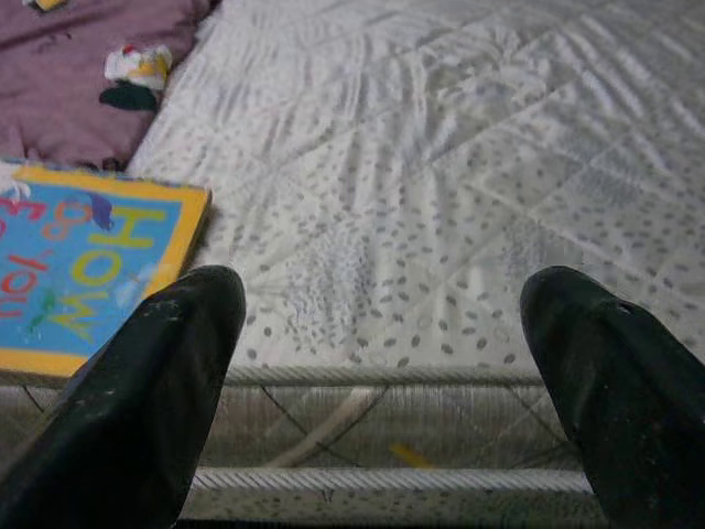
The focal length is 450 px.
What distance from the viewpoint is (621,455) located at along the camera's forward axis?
68 mm

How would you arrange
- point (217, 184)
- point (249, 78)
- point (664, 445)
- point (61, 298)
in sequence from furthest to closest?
point (249, 78) > point (217, 184) > point (61, 298) > point (664, 445)

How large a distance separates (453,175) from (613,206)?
5.23 inches

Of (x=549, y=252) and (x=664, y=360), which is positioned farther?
(x=549, y=252)

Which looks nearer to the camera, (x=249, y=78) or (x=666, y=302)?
(x=666, y=302)

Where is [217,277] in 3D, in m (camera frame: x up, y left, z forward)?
(-0.002, 0.028, 0.091)

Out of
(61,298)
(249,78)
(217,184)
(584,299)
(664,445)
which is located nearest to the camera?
(664,445)

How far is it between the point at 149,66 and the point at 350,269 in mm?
383

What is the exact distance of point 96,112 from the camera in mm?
446

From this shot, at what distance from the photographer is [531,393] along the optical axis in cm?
26.8

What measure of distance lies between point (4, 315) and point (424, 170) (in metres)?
0.331

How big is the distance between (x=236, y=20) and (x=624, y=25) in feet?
1.843

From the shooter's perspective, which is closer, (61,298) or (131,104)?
(61,298)

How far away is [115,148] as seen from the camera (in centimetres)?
41.5

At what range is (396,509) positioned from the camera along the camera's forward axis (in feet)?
1.137

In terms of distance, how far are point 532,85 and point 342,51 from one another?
0.801 ft

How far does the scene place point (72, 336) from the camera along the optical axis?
27.5cm

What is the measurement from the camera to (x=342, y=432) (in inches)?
10.79

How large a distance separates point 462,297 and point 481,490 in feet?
0.428

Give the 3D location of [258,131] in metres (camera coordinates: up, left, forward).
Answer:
(0.137, 0.101, 0.458)

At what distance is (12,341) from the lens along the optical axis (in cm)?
27.0

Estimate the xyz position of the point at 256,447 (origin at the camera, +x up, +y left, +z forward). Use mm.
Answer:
(-114, 63, 282)

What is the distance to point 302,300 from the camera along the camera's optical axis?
0.310 m
